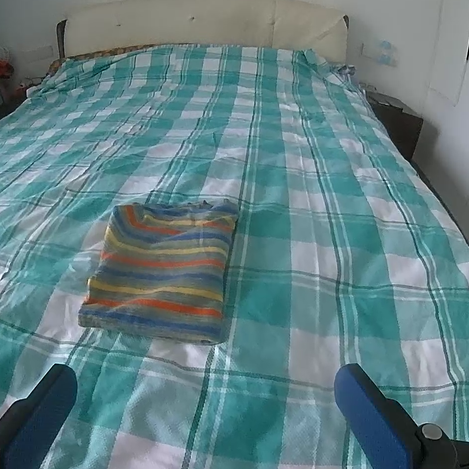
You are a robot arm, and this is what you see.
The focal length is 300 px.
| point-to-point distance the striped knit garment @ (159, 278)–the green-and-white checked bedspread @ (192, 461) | 25.0 centimeters |
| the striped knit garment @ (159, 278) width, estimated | 18.2 centimeters |
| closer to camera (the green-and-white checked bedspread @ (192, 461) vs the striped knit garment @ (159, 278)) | The green-and-white checked bedspread |
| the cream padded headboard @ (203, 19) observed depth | 117.0 centimeters |
